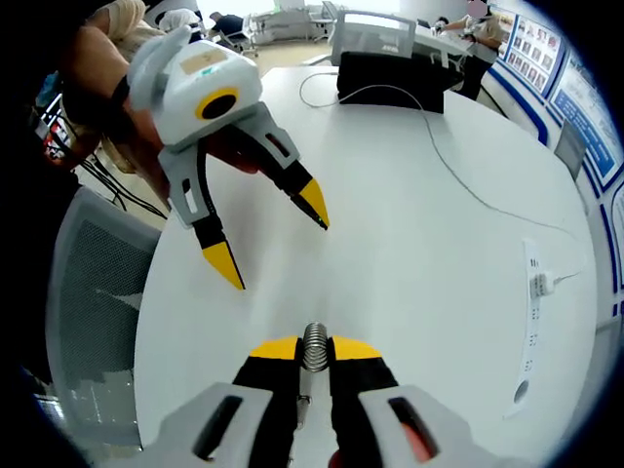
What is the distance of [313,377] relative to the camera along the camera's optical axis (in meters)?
0.17

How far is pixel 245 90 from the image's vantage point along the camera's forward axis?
0.287 feet

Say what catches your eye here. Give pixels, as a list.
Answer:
- power strip [536, 292]

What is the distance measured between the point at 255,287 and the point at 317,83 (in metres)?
0.44

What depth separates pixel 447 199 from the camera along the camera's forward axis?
23.5 cm

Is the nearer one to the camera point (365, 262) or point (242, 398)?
point (242, 398)

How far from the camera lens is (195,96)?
6.9 centimetres

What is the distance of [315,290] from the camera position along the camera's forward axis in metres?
0.21

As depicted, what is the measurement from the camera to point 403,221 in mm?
228

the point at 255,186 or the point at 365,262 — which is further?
the point at 255,186

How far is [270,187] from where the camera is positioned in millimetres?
256

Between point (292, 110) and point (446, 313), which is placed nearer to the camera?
point (446, 313)

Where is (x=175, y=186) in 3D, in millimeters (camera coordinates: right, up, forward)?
(-104, 41, 121)

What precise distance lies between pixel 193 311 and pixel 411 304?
0.813 ft

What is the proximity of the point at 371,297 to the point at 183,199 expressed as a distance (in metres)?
0.19

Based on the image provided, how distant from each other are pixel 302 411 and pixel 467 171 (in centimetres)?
40.0

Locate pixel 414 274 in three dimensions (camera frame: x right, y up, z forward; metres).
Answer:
(0.108, -0.036, 0.204)

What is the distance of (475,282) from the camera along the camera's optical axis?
0.633ft
